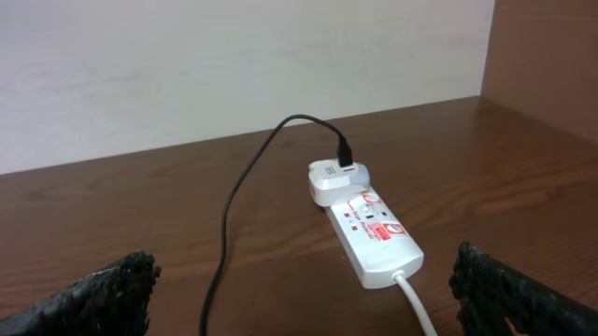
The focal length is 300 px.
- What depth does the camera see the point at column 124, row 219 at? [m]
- Roughly 0.401 m from the viewpoint.
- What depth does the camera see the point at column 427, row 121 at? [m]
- Roughly 0.578 m from the viewpoint.
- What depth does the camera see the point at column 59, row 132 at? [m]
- Roughly 0.544 m from the viewpoint.
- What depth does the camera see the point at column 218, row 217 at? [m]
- Roughly 0.386 m from the viewpoint.
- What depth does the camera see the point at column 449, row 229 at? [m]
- Roughly 0.335 m from the viewpoint.
